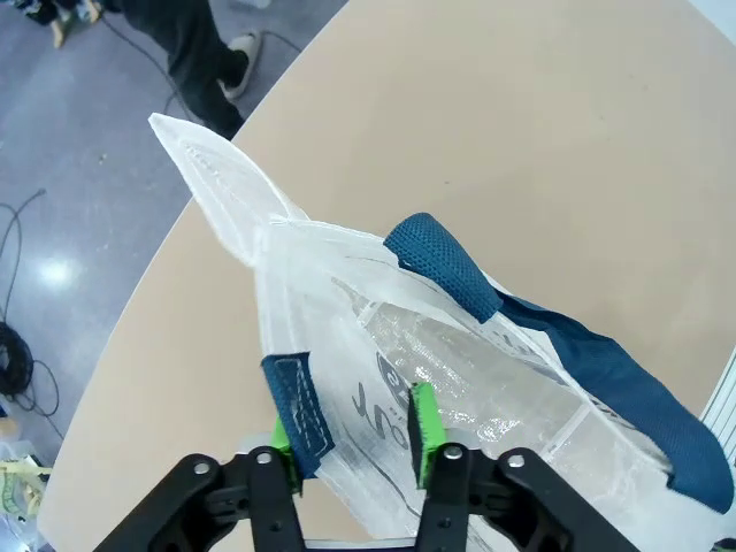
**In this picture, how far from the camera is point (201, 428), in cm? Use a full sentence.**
The depth of point (201, 428) is 37.7 cm.

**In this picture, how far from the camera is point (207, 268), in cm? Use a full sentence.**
The depth of point (207, 268) is 37.9 cm.

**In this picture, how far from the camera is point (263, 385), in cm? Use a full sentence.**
The depth of point (263, 385) is 37.3 cm.

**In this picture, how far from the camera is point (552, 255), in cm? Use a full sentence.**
The depth of point (552, 255) is 35.6 cm.

